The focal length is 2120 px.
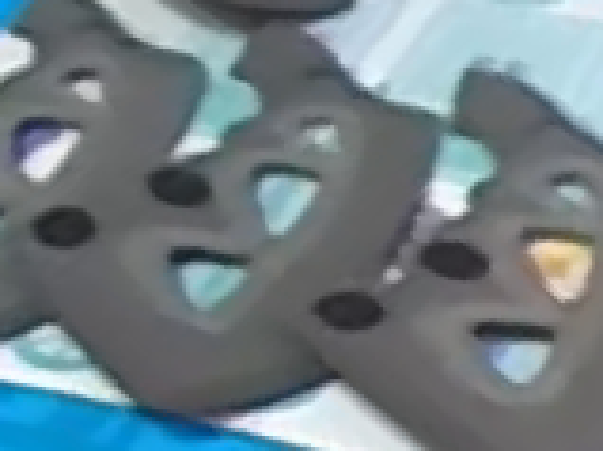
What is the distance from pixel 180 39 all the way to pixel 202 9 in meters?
0.018

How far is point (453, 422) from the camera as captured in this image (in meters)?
0.617

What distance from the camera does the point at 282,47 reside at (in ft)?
2.634

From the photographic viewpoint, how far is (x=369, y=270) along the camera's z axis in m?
0.675

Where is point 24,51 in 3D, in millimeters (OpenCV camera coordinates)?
(-104, -66, 802)

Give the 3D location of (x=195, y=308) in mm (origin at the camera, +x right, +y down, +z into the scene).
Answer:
(-33, 26, 669)

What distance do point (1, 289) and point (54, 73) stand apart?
137mm

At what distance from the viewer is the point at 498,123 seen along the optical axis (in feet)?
2.453

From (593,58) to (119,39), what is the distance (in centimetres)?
18.0

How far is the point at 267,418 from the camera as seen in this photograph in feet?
2.056

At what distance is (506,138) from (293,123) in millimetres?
77

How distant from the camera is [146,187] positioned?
717 millimetres

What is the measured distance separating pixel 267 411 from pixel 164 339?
47 millimetres

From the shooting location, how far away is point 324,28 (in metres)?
0.812

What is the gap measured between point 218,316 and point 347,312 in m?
0.045

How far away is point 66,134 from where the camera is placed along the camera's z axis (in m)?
0.760

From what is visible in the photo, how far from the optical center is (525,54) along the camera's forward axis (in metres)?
0.793

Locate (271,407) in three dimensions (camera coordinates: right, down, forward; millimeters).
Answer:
(-9, 54, 630)
